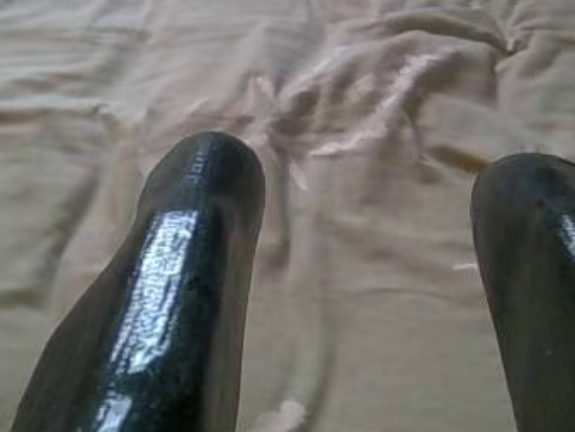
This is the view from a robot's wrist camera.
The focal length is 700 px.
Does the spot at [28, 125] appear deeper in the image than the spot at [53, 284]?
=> Yes
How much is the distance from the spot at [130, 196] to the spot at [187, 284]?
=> Approx. 36.9 centimetres
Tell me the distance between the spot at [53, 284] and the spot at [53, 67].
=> Approx. 19.7 centimetres
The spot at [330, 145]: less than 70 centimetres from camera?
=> Yes
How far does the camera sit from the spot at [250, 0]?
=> Approx. 54.8 centimetres
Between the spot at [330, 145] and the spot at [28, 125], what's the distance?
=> Approx. 20.9 centimetres
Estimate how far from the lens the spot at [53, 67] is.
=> Approx. 51.0 centimetres
